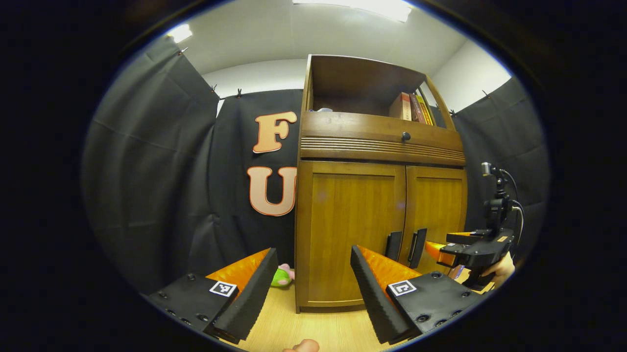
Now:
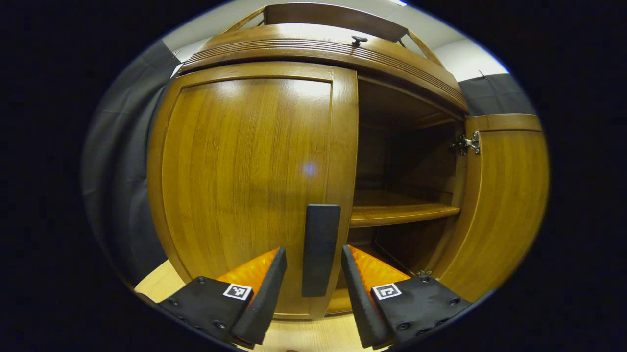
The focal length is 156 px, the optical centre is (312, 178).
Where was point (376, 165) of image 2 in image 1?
hidden
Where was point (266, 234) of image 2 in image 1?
[369, 247]
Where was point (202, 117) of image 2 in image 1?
[338, 196]
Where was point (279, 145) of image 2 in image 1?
[377, 209]
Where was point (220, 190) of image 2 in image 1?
[351, 230]
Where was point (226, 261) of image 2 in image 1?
[345, 265]
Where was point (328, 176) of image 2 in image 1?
[394, 220]
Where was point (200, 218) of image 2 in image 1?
[337, 245]
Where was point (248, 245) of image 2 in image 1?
hidden
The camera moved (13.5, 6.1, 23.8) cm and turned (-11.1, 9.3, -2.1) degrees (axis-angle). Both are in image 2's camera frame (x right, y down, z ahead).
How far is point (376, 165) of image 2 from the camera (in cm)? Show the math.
Same point in image 1: hidden, so can't triangulate
Estimated depth ≈ 54.3 cm
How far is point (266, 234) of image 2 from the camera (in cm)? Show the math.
Same point in image 1: (369, 247)
Lens distortion: too large to triangulate
Estimated depth ≈ 16.8 cm
